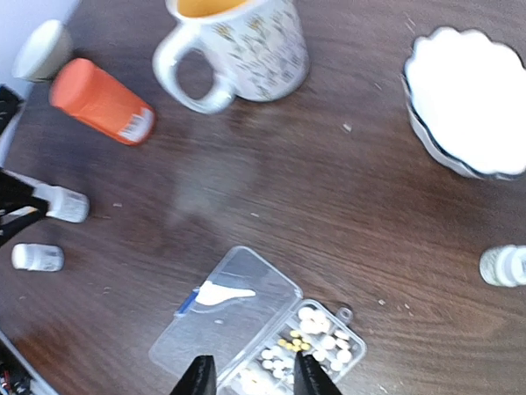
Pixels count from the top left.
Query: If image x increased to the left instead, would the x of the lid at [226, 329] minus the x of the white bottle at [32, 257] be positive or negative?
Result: negative
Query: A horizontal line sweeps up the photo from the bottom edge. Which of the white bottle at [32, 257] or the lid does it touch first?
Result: the lid
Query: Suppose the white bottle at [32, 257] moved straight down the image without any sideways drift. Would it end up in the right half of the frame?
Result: no
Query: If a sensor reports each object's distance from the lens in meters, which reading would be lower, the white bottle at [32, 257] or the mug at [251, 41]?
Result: the mug
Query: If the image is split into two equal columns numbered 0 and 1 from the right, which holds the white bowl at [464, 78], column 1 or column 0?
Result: column 0
